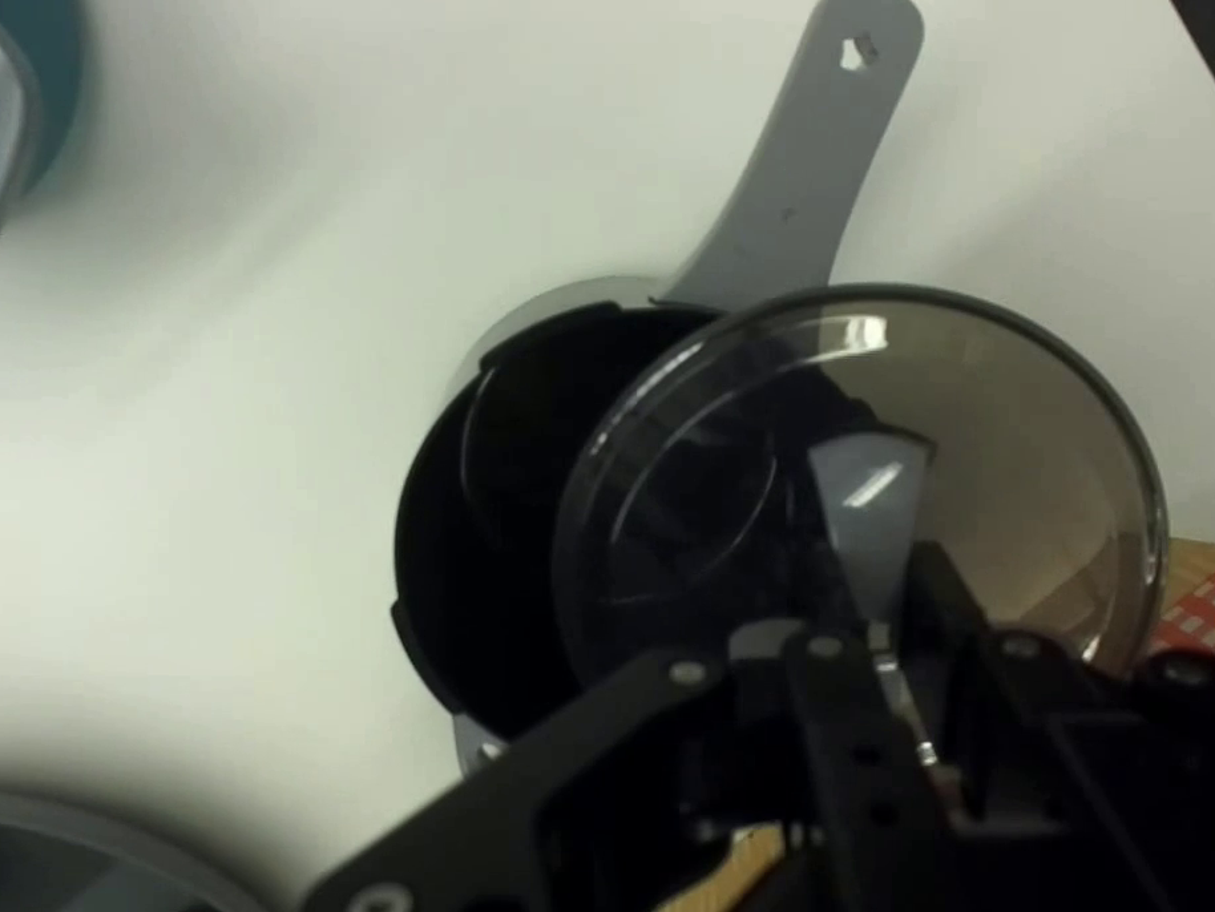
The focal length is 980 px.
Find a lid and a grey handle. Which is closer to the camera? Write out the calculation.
Lid: at (871, 420), depth ≈ 17.3 cm
Grey handle: at (765, 254), depth ≈ 21.0 cm
Depths: 17.3 < 21.0
Closer: lid
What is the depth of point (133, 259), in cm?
26.0
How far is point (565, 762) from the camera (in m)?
0.103
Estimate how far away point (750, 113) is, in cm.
27.2
